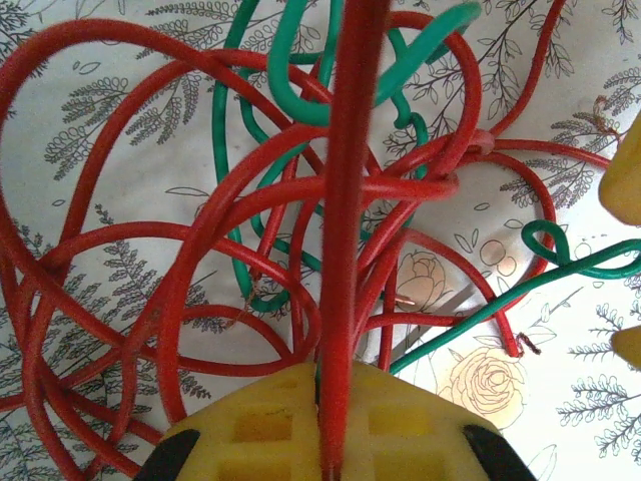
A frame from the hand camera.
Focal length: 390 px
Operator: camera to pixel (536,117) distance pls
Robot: Pixel (536,117) sits about 5.1 inches away.
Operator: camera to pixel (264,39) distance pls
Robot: Pixel (264,39) sits about 4.6 inches away.
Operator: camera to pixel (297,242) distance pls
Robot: Pixel (297,242) sits about 4.2 inches away.
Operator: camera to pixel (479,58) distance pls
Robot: Pixel (479,58) sits about 5.0 inches away.
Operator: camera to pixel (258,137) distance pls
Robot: Pixel (258,137) sits about 4.4 inches away.
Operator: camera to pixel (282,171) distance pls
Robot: Pixel (282,171) sits about 4.3 inches away.
